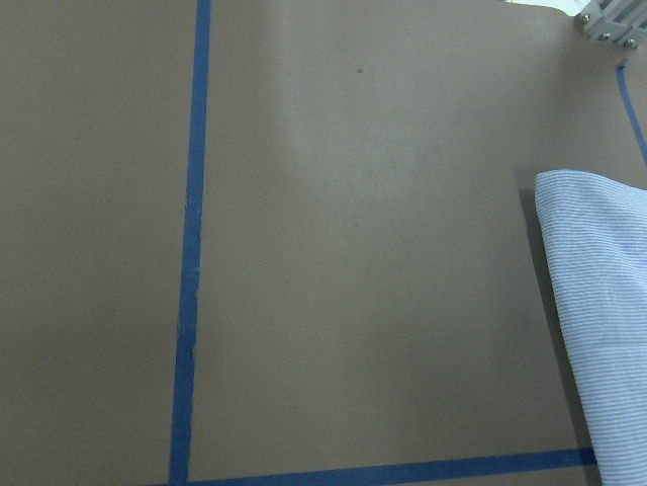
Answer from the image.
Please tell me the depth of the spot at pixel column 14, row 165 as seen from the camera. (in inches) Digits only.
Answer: 10.6
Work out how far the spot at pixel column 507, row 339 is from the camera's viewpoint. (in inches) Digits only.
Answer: 12.4
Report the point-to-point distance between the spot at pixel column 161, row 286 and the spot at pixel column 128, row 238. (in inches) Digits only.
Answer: 1.3
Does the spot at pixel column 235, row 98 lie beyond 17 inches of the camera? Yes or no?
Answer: no
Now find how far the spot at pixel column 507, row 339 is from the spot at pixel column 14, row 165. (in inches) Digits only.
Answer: 12.7
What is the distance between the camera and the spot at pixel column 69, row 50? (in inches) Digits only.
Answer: 12.0
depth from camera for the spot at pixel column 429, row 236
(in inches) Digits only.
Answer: 13.0
